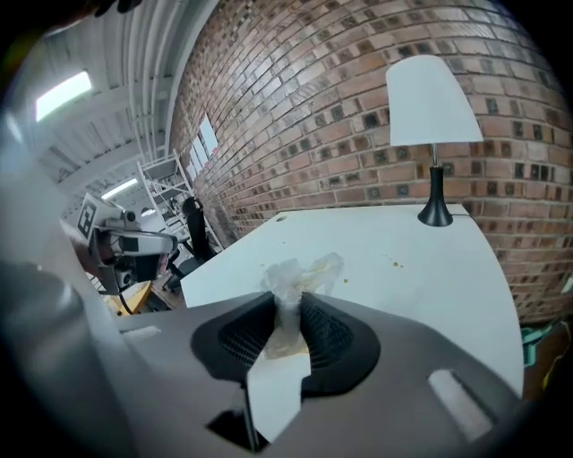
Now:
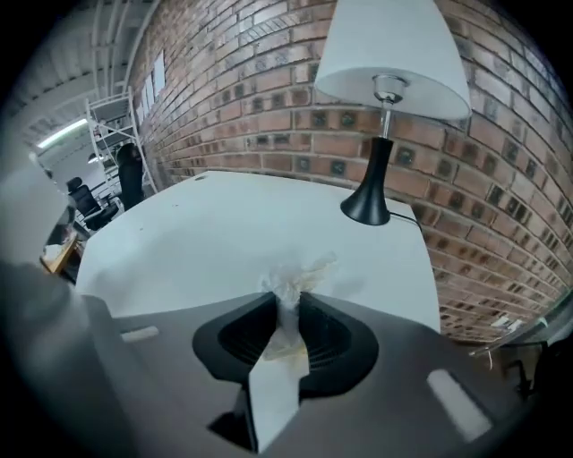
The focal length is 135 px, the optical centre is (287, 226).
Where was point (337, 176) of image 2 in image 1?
[403, 197]
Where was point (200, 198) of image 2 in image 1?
[302, 234]
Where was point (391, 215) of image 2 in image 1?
[453, 216]
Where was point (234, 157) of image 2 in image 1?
[307, 198]
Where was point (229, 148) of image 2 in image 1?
[302, 191]
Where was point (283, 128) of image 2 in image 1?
[352, 168]
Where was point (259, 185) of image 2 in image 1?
[345, 216]
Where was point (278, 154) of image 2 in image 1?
[351, 189]
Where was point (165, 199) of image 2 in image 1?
[262, 240]
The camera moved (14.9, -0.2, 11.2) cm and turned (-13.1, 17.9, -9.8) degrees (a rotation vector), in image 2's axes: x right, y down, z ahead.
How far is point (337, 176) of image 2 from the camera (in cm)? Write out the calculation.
Match in image 1: (403, 197)
Lens distortion: too large to triangulate
Depth by eye: about 33.8 cm
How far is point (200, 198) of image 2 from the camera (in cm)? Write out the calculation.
Match in image 1: (302, 234)
Lens distortion: too large to triangulate
Depth by eye: about 32.6 cm
